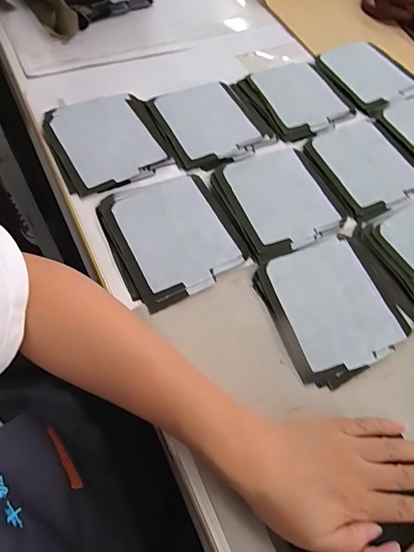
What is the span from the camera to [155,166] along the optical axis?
0.489m

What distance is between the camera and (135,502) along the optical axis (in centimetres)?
43.5

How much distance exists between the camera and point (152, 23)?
0.638 meters

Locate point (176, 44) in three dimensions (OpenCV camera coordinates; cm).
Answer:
(-4.8, -36.9, 61.9)

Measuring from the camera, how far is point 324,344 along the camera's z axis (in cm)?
38.9

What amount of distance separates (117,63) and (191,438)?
0.547 metres

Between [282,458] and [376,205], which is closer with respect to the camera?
[282,458]

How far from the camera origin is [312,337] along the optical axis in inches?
15.46

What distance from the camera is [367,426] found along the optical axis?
1.094ft

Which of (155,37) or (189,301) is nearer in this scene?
(189,301)

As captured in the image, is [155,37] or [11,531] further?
[155,37]

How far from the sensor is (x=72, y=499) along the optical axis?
35.0cm

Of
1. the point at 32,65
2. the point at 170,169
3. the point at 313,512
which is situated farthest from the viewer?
the point at 32,65

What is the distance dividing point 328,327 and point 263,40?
1.719ft

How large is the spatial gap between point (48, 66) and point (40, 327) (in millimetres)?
439

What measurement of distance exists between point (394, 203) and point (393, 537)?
360mm

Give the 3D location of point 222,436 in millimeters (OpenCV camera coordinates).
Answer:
(12, 120, 290)

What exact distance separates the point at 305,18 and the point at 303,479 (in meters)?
0.771

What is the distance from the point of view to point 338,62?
2.051 feet

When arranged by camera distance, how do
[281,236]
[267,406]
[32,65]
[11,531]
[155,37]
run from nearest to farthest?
[11,531] < [267,406] < [281,236] < [32,65] < [155,37]

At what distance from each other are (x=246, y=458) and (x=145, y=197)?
302 mm

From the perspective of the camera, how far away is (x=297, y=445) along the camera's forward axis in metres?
0.302

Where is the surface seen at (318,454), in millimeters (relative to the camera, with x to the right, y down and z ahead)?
(87, 139, 303)
